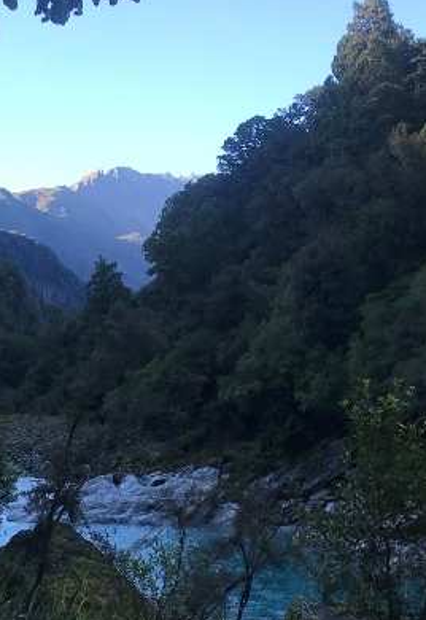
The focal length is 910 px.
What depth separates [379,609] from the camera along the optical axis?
4.82 metres

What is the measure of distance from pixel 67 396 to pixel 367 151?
2314cm

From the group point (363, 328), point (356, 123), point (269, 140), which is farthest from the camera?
point (269, 140)

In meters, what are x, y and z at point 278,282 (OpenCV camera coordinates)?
(3.73, -1.51, 51.89)

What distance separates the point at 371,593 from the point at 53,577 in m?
5.49

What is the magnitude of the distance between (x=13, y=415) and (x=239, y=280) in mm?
17145

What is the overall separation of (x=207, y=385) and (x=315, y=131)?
21439 millimetres

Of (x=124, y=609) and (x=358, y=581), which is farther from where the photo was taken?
(x=124, y=609)

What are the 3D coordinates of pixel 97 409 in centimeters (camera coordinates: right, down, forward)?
(-642, 555, 5018)

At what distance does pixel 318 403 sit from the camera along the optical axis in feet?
129

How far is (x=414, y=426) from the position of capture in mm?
5337

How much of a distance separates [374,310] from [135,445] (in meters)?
15.3

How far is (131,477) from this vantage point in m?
38.3

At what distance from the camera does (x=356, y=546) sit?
522 cm

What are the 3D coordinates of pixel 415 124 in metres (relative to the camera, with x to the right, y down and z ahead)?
(11.27, -10.20, 52.08)

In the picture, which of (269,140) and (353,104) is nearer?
(353,104)

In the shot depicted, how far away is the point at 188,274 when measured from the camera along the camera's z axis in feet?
213

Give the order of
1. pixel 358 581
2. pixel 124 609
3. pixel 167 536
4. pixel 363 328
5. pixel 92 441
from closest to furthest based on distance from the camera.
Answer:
pixel 358 581, pixel 124 609, pixel 92 441, pixel 167 536, pixel 363 328

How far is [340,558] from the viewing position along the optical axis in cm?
524

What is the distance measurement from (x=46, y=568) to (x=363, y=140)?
4735cm

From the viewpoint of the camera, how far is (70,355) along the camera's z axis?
72.3 meters

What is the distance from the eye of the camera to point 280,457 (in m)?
41.2

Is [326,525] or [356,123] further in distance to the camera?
[356,123]
